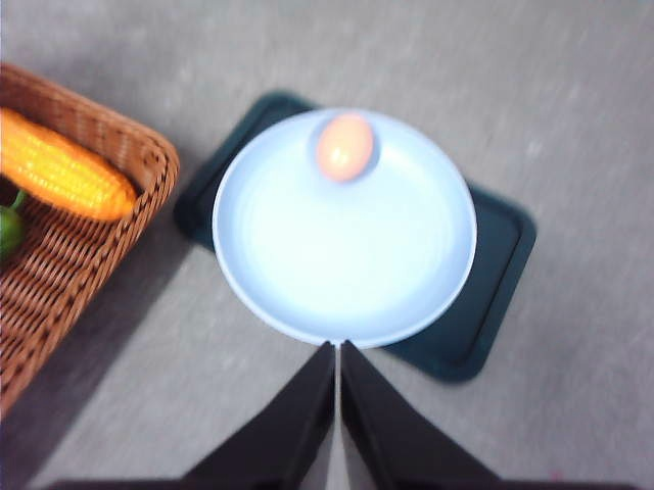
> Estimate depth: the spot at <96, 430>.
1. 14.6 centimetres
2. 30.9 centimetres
2.
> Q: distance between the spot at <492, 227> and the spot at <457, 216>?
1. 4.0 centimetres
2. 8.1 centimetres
1.
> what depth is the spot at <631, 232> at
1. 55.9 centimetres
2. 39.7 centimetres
2.
